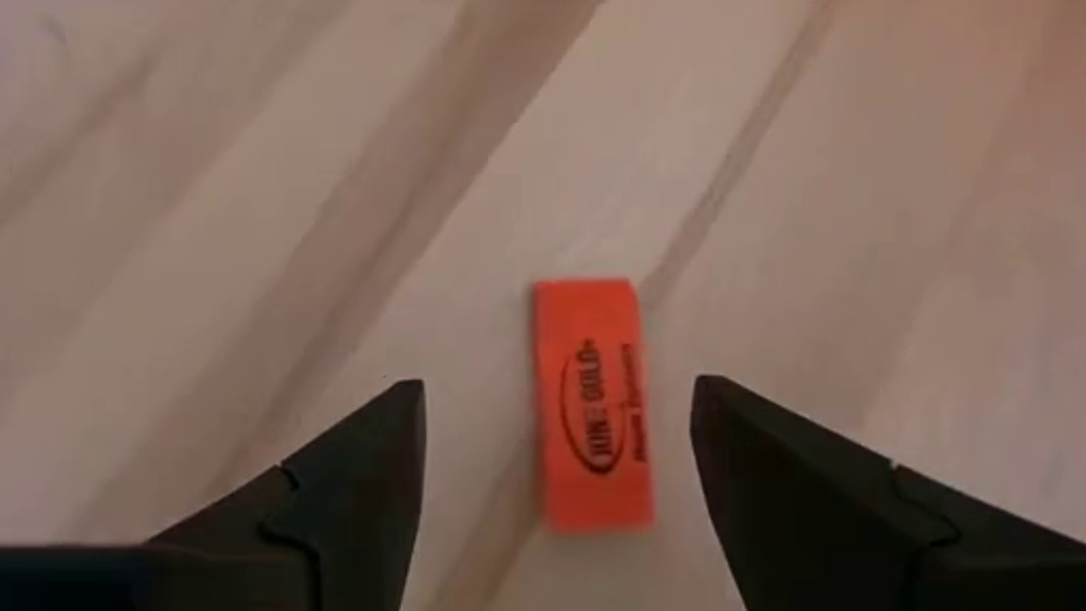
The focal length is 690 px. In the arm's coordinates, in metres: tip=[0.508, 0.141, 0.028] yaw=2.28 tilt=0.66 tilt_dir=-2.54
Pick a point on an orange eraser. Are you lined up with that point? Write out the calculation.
Orange eraser: pixel (588, 406)
Going straight down, the gripper lands at: (537, 418)
Gap right in the image: about 0.010 m
Gap up in the image: about 0.002 m
Image right, in the arm's axes = (cos(yaw), sin(yaw)) = (cos(2.28), sin(2.28)) = (-0.651, 0.759)
Image up, in the arm's axes = (-sin(yaw), cos(yaw)) = (-0.759, -0.651)
Move = gap right * image right + gap up * image up = 0.010 * (-0.651, 0.759) + 0.002 * (-0.759, -0.651) = (-0.008, 0.006) m
New position = tip + move = (0.508, 0.141) + (-0.008, 0.006) = (0.500, 0.147) m
Distance to move = sqrt((-0.008)^2 + 0.006^2) = 0.010 m
Lined up (within 0.02 m)? 0.010 < 0.02, so yes
